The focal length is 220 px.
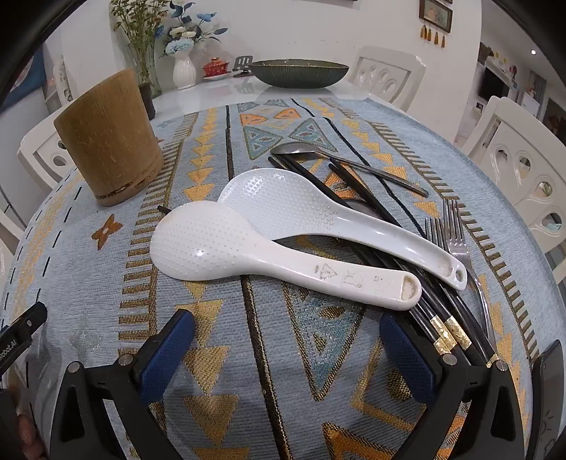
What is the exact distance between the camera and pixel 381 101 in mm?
419

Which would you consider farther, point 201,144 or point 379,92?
point 379,92

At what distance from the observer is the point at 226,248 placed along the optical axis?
12.1cm

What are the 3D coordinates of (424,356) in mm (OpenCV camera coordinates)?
(53, 40, 63)

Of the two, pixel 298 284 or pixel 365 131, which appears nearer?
pixel 298 284

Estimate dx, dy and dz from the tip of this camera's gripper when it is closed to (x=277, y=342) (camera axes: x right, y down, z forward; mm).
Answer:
(-5, 9, -26)

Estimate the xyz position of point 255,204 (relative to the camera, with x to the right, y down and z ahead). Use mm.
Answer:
(-19, -32, 145)

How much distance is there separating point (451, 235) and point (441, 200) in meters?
0.048

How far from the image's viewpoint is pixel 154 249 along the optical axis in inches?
5.22

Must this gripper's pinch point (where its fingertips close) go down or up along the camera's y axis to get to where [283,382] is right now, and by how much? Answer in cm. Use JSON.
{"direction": "down", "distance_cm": 2.6}

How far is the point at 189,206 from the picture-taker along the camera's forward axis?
0.483 feet

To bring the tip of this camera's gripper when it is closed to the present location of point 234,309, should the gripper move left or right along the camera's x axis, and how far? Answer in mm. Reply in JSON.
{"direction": "left", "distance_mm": 28}

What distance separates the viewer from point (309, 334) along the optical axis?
10.5 cm

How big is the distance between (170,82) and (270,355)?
3.370 ft

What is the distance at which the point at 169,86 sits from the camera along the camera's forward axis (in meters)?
0.623

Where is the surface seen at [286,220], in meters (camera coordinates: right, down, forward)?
(0.002, -0.019, 0.135)

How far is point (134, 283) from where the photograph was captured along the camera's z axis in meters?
0.121

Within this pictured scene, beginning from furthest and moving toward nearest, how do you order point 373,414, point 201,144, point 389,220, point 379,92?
1. point 379,92
2. point 201,144
3. point 389,220
4. point 373,414

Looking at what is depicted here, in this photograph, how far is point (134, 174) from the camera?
166 millimetres

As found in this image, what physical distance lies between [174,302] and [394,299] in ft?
0.393

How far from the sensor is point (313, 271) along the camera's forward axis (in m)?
0.111

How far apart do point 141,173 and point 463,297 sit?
0.958 feet

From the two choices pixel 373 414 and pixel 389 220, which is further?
pixel 389 220

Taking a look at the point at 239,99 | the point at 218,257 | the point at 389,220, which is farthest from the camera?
the point at 239,99

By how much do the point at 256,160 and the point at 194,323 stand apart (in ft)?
0.524

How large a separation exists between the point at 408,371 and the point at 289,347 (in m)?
0.058

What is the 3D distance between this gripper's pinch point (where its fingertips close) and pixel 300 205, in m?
0.068
